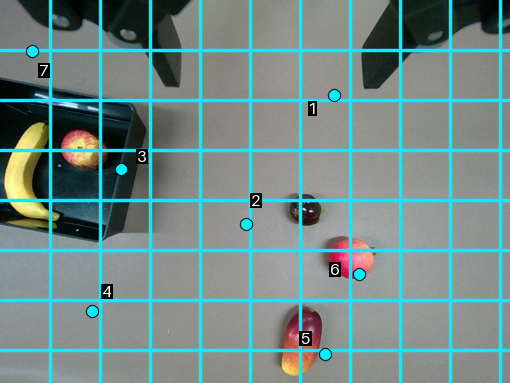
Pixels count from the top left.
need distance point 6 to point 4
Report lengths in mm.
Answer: 508 millimeters
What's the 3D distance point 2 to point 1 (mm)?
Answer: 330 millimeters
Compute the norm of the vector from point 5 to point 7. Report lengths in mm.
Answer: 855 millimeters
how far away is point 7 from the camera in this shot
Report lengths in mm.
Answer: 634 millimeters
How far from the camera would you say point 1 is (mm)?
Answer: 659 millimeters
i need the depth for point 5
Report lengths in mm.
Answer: 605 millimeters
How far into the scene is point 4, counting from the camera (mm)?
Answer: 588 millimeters
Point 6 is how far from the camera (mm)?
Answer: 562 millimeters
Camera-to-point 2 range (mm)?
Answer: 620 millimeters
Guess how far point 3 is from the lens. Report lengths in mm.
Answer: 532 millimeters
